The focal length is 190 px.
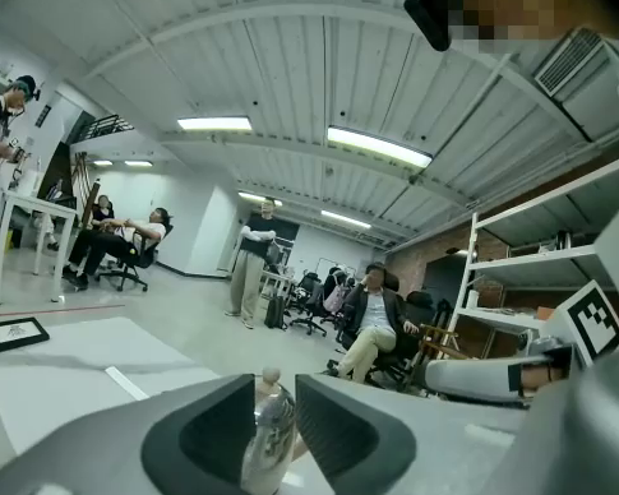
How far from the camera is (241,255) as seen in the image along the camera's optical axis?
247.2 cm

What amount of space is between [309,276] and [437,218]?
3.104 m

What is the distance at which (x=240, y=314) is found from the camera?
8.150ft

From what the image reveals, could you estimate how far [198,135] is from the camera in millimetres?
3080

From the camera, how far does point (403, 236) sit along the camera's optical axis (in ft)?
15.389

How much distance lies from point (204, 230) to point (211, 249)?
0.646m

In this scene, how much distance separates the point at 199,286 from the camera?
342.2cm

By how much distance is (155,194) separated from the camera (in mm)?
4057

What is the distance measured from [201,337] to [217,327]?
15.82 inches

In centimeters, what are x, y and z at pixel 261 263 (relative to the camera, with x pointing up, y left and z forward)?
(-20.4, 63.6, 248.4)

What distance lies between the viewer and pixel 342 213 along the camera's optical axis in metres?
4.764

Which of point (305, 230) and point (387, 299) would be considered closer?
point (387, 299)

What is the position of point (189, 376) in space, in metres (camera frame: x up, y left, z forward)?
(-0.340, 0.313, 0.375)

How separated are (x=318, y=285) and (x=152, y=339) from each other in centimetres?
281.2

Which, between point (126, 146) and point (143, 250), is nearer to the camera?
point (143, 250)

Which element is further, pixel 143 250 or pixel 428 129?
pixel 428 129

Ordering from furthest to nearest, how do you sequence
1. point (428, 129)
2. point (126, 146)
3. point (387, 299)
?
point (126, 146) > point (428, 129) > point (387, 299)

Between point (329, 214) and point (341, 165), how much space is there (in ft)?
4.820

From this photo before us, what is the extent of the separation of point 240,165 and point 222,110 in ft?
5.490

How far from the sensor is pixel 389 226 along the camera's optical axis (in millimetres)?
4694

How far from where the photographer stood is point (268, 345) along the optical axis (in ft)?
6.163

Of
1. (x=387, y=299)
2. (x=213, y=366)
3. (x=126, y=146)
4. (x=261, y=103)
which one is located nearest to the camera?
(x=213, y=366)

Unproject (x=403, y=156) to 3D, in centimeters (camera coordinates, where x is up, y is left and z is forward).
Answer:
(104.2, -107.2, 209.1)
